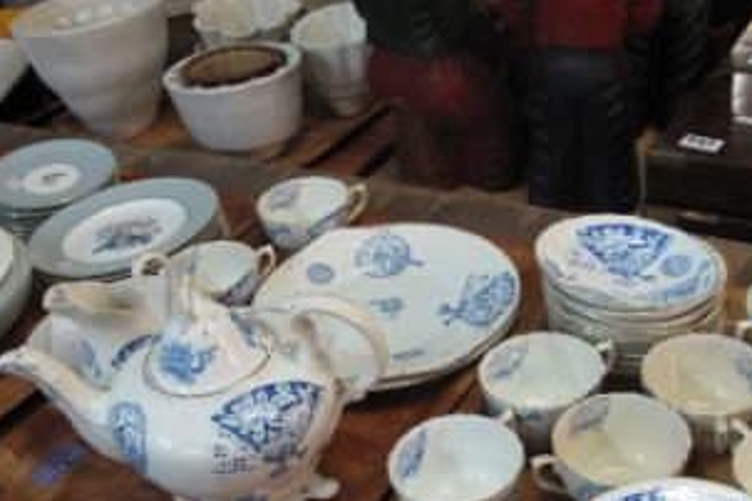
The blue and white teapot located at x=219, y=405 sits 37.8 inches from the camera.
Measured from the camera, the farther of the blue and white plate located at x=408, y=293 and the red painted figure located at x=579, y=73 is the red painted figure.
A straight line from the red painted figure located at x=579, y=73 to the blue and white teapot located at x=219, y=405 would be 28.2 inches long.
